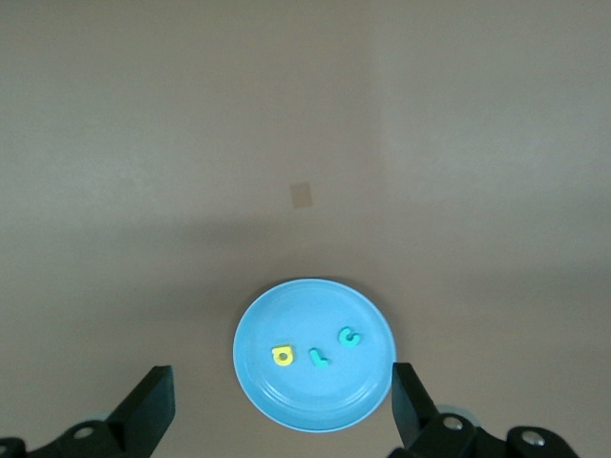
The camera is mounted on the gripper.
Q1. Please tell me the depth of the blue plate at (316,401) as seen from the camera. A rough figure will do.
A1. 47 cm

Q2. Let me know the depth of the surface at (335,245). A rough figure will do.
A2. 45 cm

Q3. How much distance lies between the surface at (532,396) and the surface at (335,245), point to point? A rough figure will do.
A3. 31 cm

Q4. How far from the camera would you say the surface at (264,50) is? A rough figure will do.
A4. 43 cm

